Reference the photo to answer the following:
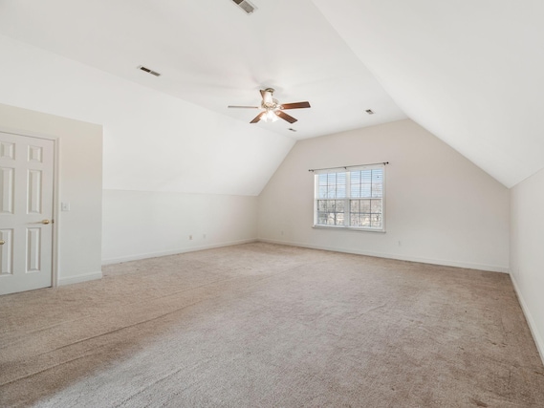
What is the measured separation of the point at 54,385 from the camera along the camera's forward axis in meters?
1.70

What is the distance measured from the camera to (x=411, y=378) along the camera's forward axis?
167 centimetres

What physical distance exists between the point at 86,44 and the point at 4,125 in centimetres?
154

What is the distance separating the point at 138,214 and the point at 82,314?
2964 millimetres

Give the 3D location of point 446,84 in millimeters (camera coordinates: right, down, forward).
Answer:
(1309, -896, 1827)

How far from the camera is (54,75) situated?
329 centimetres

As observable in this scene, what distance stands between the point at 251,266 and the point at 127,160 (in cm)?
302

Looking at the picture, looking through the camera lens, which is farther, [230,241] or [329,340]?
[230,241]

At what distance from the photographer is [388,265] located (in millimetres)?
4766

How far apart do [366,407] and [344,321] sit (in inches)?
43.5

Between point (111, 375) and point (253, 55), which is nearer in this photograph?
point (111, 375)

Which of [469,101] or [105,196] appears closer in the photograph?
[469,101]

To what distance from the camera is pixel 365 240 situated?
572 centimetres

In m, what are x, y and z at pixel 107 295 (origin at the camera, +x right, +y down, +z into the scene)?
(-2.08, 1.17, 3.34)

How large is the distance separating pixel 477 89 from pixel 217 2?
2.11m

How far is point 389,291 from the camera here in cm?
333

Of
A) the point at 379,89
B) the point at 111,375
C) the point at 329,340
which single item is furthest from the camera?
the point at 379,89

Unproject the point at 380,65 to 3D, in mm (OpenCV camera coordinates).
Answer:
(1092, -1392, 2484)

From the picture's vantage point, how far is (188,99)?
434 centimetres

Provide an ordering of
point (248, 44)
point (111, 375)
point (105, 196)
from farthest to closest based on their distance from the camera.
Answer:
point (105, 196) > point (248, 44) > point (111, 375)

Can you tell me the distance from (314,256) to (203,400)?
4354 millimetres

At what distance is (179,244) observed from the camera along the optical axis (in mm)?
6155

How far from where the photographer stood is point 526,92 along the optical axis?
118 cm
